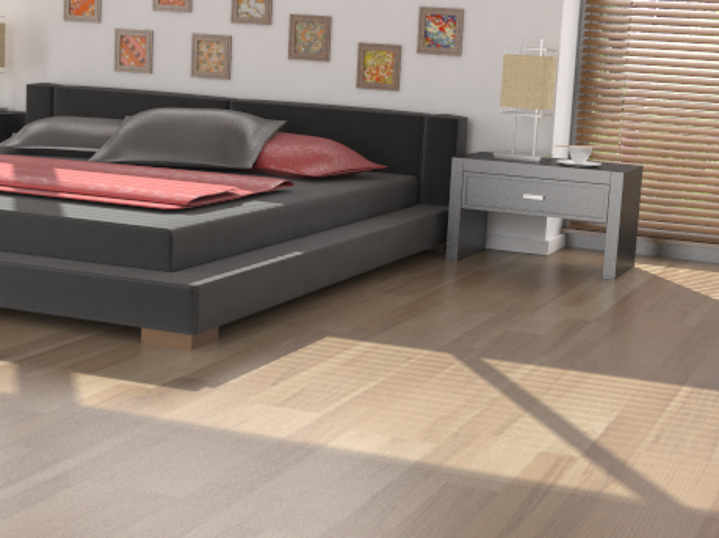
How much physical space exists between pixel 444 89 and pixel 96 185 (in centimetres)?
199

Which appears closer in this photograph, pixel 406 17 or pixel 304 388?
pixel 304 388

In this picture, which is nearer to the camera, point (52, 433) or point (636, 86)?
point (52, 433)

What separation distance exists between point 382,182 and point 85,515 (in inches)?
126

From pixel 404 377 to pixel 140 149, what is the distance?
2340 millimetres

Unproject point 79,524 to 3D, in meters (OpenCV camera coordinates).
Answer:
(-0.50, 0.46, 2.50)

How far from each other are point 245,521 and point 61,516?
1.08ft

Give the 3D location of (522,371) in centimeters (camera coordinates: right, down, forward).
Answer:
(45, 28, 382)

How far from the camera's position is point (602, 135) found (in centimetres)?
606

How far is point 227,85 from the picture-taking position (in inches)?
253

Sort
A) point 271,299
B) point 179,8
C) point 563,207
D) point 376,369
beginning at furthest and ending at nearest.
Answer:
point 179,8 → point 563,207 → point 271,299 → point 376,369

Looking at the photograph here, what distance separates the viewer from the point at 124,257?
4.06 m

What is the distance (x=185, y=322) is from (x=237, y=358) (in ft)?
0.58

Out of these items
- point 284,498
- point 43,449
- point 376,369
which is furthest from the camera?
point 376,369

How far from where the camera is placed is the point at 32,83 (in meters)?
6.62

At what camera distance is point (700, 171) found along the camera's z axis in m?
5.94

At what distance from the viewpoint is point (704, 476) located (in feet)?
9.73

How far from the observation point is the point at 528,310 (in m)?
4.70

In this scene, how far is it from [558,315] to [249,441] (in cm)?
185

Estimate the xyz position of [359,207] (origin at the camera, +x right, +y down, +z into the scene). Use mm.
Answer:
(0, -236, 5307)

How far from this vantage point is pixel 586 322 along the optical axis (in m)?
4.54

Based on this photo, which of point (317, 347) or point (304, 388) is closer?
point (304, 388)

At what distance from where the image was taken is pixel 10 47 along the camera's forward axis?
22.4ft
